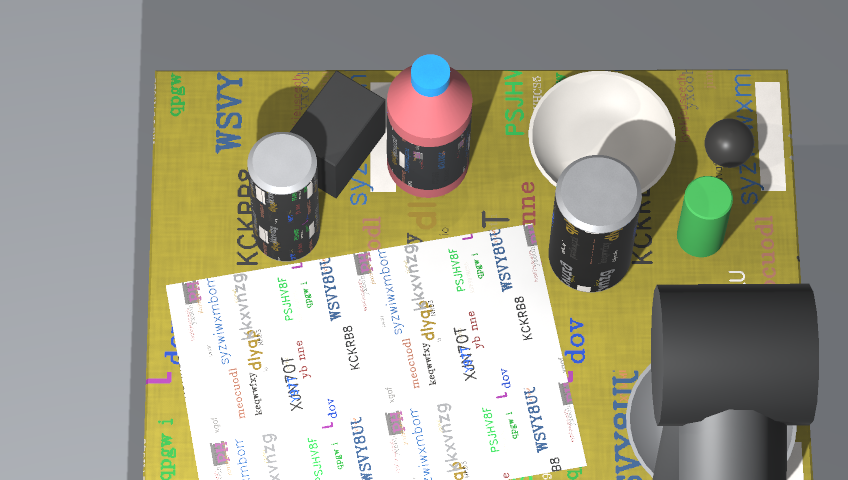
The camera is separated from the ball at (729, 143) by 2.6 m.
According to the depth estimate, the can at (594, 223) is 2.4 m from the camera.
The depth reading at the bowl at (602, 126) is 2.6 m.
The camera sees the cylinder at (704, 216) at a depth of 2.5 m.
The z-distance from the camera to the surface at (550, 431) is 2.5 m.
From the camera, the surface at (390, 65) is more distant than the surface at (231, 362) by 0.9 m.
